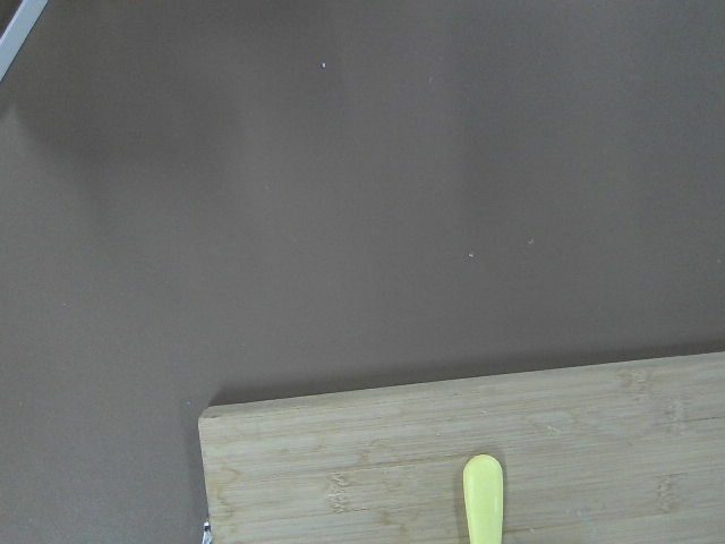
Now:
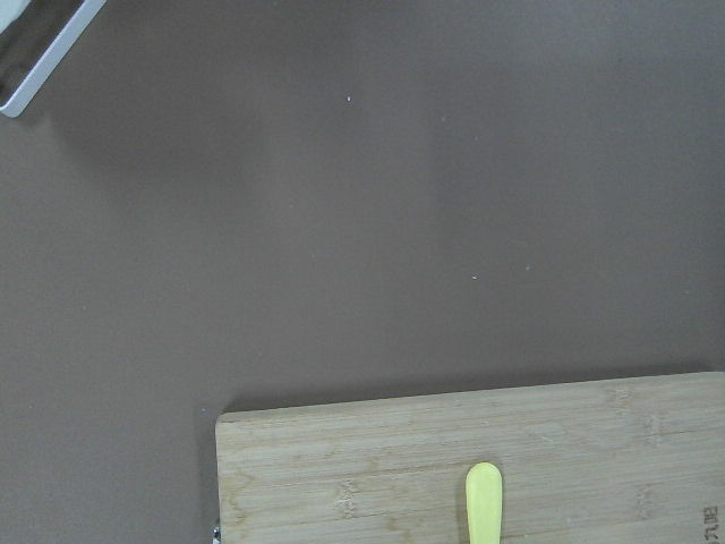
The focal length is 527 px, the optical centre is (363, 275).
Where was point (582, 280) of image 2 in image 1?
[595, 253]
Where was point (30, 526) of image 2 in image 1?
[28, 518]
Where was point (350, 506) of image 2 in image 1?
[341, 500]
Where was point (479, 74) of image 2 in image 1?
[470, 27]
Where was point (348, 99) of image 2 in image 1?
[323, 66]
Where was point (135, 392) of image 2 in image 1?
[119, 387]
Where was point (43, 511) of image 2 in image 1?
[40, 504]
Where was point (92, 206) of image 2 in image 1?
[62, 200]
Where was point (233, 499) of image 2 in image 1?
[221, 493]
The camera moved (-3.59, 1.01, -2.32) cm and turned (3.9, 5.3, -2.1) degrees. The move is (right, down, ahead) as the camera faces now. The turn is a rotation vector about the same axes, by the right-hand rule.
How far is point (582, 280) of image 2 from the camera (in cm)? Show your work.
In image 1: (595, 253)
Lens distortion: small
Corrected for the turn = (595, 253) rotated by (-3.9, -5.3, 2.1) degrees = (539, 296)
Parallax in x = 539 − 582 = -43 px
Pixels from centre = 539 − 363 = 176 px
Depth = (focal length × move right − pixels from centre × move ahead) / parallax = (527 × (-3.59) − 176 × (-2.32)) / (-43) = (-1891.93 − (-408.32)) / (-43) = -1483.61 / (-43) = 34.5 cm
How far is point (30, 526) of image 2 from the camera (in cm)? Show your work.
In image 1: (28, 518)
Lens distortion: small
Corrected for the turn = (28, 518) rotated by (-3.9, -5.3, 2.1) degrees = (-70, 567)
Parallax in x = -70 − 30 = -100 px
Pixels from centre = -70 − 363 = -433 px
Depth = (focal length × move right − pixels from centre × move ahead) / parallax = (527 × (-3.59) − (-433) × (-2.32)) / (-100) = (-1891.93 − 1004.56) / (-100) = -2896.49 / (-100) = 29.0 cm
